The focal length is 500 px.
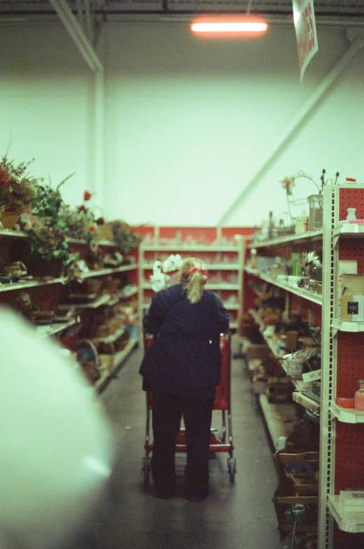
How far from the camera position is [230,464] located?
388 centimetres

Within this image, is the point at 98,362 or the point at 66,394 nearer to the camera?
the point at 66,394

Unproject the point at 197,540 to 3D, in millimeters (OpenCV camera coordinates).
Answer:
(92, 1591, 2979)

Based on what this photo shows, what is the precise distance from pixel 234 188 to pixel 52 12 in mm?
4666

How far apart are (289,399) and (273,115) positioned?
6615mm

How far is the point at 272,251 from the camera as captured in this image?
7918mm

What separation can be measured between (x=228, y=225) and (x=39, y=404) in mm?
7227

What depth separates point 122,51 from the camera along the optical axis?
1012 cm

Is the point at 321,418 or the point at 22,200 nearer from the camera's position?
the point at 321,418

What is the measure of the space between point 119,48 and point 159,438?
881 centimetres

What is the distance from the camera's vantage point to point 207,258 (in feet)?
32.9

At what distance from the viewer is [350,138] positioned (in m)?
3.40

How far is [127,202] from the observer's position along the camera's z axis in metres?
10.5

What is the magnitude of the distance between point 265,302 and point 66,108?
574 centimetres

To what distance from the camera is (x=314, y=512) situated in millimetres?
2945

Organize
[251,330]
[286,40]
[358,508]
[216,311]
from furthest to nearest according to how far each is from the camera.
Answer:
[286,40], [251,330], [216,311], [358,508]

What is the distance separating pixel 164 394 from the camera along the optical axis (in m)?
3.53

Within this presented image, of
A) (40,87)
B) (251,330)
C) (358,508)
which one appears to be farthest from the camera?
(251,330)

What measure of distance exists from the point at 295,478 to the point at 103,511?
129 centimetres

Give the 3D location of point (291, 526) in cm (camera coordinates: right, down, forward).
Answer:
(64, 147, 290)

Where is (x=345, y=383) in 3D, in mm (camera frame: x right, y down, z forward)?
(870, 582, 2648)

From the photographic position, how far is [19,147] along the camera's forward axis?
12.3 feet

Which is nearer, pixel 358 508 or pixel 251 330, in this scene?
pixel 358 508
